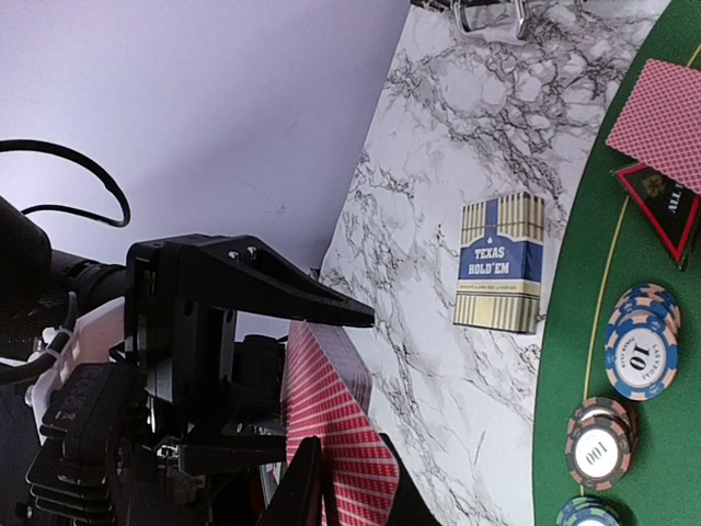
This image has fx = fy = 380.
Input: From this vantage point, how far off is the spot at pixel x=481, y=504?
Output: 221mm
Input: Quick one: depth of the top card at x=342, y=433?
Output: 86mm
Input: camera to the spot at pixel x=356, y=323 distance pls
Output: 150mm
Input: How far from the camera would you say the spot at pixel x=455, y=318 is?
Output: 266mm
Input: Estimate, in the real 3D scene, the distance from the top card at x=342, y=433 to the triangular red-black marker at x=661, y=203.
Output: 178mm
Input: Any idea how far the spot at pixel x=584, y=274 is from the spot at pixel x=481, y=504?
Output: 176mm
Input: farther from camera: the triangular red-black marker at x=661, y=203 or the spot at pixel x=164, y=140?
Output: The spot at pixel x=164, y=140
